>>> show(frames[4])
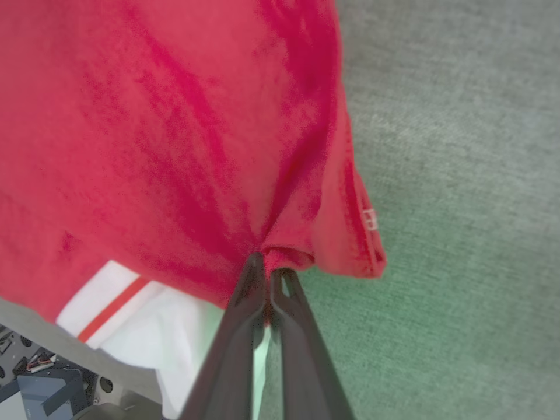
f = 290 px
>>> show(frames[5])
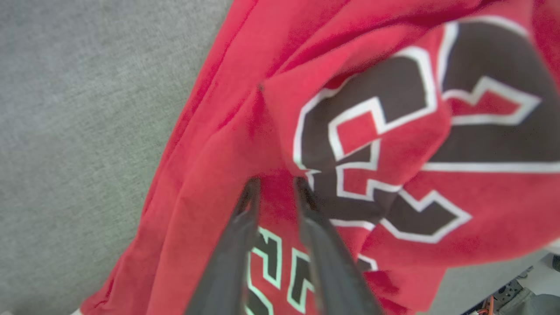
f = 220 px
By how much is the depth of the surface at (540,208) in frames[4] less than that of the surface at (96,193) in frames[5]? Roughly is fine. 3 centimetres.
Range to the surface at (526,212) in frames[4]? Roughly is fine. Roughly 9 centimetres.
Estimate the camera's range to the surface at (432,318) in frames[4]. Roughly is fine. Roughly 10 centimetres.
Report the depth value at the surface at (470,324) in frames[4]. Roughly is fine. Roughly 10 centimetres.
